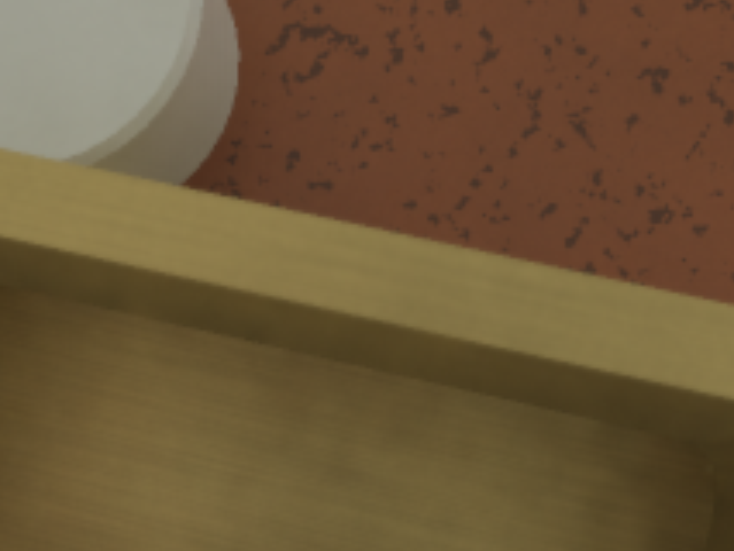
Prompt: Estimate depth: the cylinder near (43, 5). Reply in plain English.
Response: The range from the camera to the cylinder near (43, 5) is 0.175 m.

Prompt: In this picture, how far from the camera is the bin near (156, 497)? Reply in plain English.
Response: The bin near (156, 497) is at a depth of 0.196 m.

Prompt: Let me know the depth of pixel (642, 136). Reply in plain English.
Response: The camera depth at pixel (642, 136) is 0.202 m.

Prompt: How far does the camera sit from pixel (201, 490)? Reply in plain English.
Response: In camera coordinates, pixel (201, 490) has a depth of 0.196 m.

